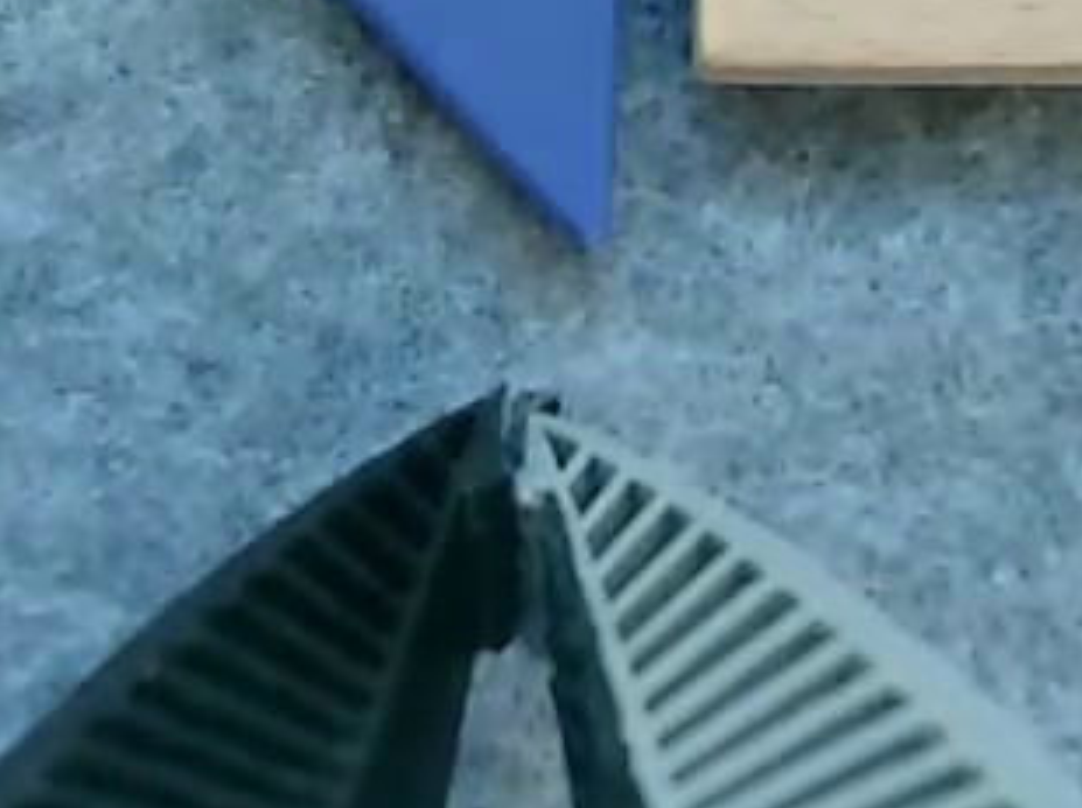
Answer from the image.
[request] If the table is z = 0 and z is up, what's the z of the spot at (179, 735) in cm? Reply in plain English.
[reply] It's 4.2 cm up.
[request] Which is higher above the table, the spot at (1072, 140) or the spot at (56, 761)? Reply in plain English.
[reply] It's the spot at (56, 761).
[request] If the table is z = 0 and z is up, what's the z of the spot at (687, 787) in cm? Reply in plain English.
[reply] It's 4.7 cm up.
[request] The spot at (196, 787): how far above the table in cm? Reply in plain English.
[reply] It's 4.5 cm up.
